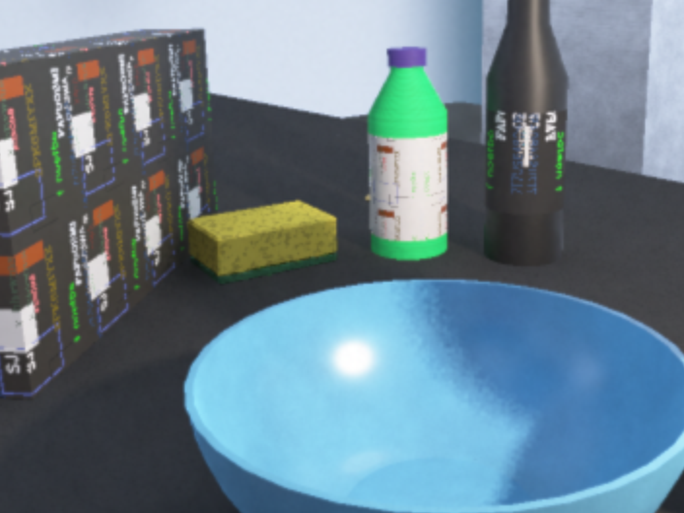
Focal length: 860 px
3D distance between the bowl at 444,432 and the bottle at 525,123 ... 28.5 centimeters
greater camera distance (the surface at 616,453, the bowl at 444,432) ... the bowl at 444,432
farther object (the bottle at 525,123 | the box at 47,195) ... the bottle
